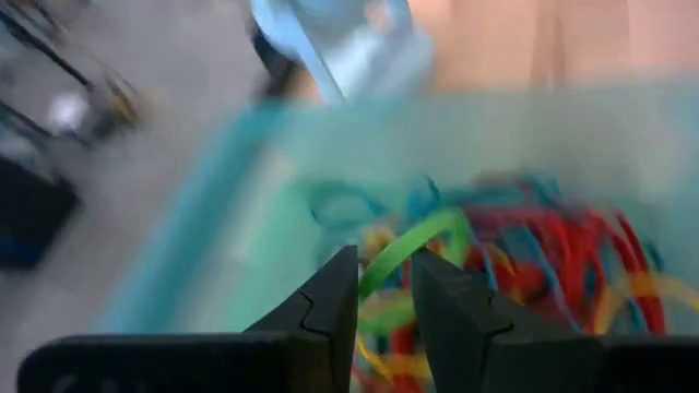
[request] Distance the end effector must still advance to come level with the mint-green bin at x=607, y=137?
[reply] 103 millimeters
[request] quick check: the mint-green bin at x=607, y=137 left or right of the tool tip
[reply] Right
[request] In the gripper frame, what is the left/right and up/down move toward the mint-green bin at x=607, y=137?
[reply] 135 millimeters right, then 21 millimeters up
